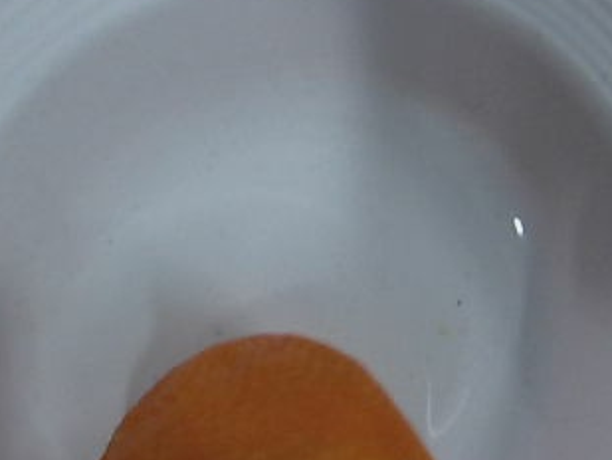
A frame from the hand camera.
Q: Tell me by how much the surface at (426, 167) is farther from the camera than the surface at (127, 30).
A: 32 mm
Q: What's the length of the vector from the surface at (127, 30) to the surface at (163, 201)?
A: 41 mm
Q: Can you tell how far the surface at (195, 84) is from the camera?
A: 209 mm
Q: Say the depth of the surface at (163, 201).
A: 219 mm
Q: For this image, determine the depth of the surface at (64, 449).
A: 217 mm
Q: What distance separates the surface at (557, 32) from the camera?
A: 220 mm
Q: Estimate the distance from the camera to the surface at (345, 195).
A: 234 mm
